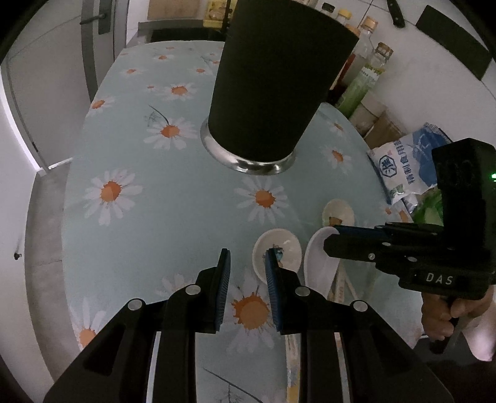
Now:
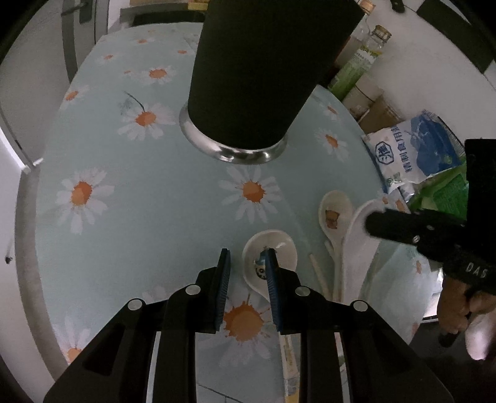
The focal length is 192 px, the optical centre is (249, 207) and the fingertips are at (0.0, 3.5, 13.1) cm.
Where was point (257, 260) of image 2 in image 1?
[266, 255]
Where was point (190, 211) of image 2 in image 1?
[209, 211]
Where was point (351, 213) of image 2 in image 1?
[352, 220]
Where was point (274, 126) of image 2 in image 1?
[284, 141]
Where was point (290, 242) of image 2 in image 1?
[295, 241]
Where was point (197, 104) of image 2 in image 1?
[218, 121]
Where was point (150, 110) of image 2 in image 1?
[174, 124]
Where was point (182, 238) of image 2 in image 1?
[201, 233]
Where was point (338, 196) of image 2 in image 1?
[340, 204]
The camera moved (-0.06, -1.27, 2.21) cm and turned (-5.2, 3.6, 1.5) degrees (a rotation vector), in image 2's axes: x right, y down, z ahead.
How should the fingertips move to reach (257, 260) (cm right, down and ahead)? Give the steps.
In image 1: (266, 255)
Lens distortion: small
Corrected for the turn = (266, 255) rotated by (5.2, -3.6, -1.5) degrees = (255, 236)
Shift in y = 236 - 260 = -24 px
Pixels from centre = 236 - 207 = 29 px
Depth = (focal length × move down - pixels from centre × move ahead) / shift = (192 × (-1.27) - 29 × 2.21) / (-24) = (-243.84 - 64.09) / (-24) = -307.93 / (-24) = 12.8 cm
Right of the camera = (x - centre x) × depth / focal length = (257 - 249) × 12.8 / 192 = 0.5 cm
Down from the camera = (y - centre y) × depth / focal length = (260 - 207) × 12.8 / 192 = 3.5 cm
Offset = (right, down, depth) - fingertips = (0.5, 3.5, 12.8) - (0.0, 3.5, 13.1) = (0.5, 0.0, -0.3) cm
Between the fingers? yes
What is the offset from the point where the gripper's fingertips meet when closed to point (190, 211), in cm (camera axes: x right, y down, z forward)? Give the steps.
In image 1: (209, 211)
Lens distortion: small
Corrected for the turn = (209, 211) rotated by (5.2, -3.6, -1.5) degrees = (196, 195)
Shift in y = 195 - 211 = -16 px
Pixels from centre = 195 - 207 = -12 px
Depth = (focal length × move down - pixels from centre × move ahead) / shift = (192 × (-1.27) - (-12) × 2.21) / (-16) = (-243.84 - (-26.52)) / (-16) = -217.32 / (-16) = 13.6 cm
Right of the camera = (x - centre x) × depth / focal length = (190 - 249) × 13.6 / 192 = -4.2 cm
Down from the camera = (y - centre y) × depth / focal length = (211 - 207) × 13.6 / 192 = 0.3 cm
Offset = (right, down, depth) - fingertips = (-4.2, 0.3, 13.6) - (0.0, 3.5, 13.1) = (-4.2, -3.2, 0.5) cm
Between the fingers? no
